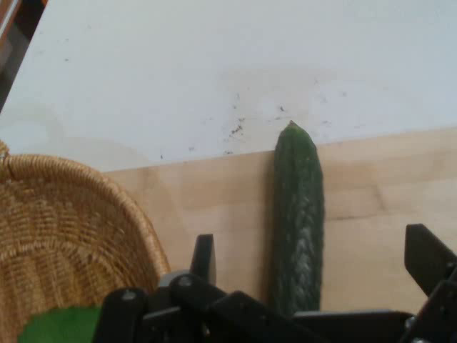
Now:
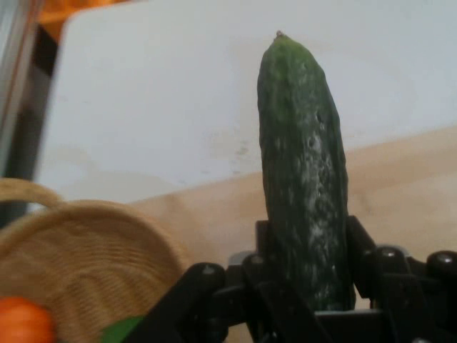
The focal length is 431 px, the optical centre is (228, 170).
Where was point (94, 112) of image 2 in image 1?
[70, 71]
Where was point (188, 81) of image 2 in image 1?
[183, 47]
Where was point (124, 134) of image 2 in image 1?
[101, 98]
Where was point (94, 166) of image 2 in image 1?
[60, 130]
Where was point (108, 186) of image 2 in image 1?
[73, 153]
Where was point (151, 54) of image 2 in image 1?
[145, 15]
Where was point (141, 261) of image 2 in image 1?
[97, 242]
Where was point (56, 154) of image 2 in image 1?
[17, 112]
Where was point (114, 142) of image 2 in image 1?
[88, 105]
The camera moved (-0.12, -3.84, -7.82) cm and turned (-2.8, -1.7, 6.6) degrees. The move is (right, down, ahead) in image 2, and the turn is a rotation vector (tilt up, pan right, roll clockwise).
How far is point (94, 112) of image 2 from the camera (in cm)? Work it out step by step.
In image 1: (70, 71)
Lens distortion: small
With the camera's turn undone = (70, 71) rotated by (2.8, 1.7, -6.6) degrees = (71, 68)
Parallax in y = 68 - 112 = -44 px
Pixels from centre = 68 - 170 = -102 px
Depth = (focal length × move down - pixels from centre × move ahead) / parallax = (431 × (-3.84) - (-102) × (-7.82)) / (-44) = (-1655.04 - 797.64) / (-44) = -2452.68 / (-44) = 55.7 cm
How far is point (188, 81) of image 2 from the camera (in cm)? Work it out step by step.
In image 1: (183, 47)
Lens distortion: small
With the camera's turn undone = (183, 47) rotated by (2.8, 1.7, -6.6) degrees = (180, 30)
Parallax in y = 30 - 81 = -51 px
Pixels from centre = 30 - 170 = -140 px
Depth = (focal length × move down - pixels from centre × move ahead) / parallax = (431 × (-3.84) - (-140) × (-7.82)) / (-51) = (-1655.04 - 1094.8) / (-51) = -2749.84 / (-51) = 53.9 cm
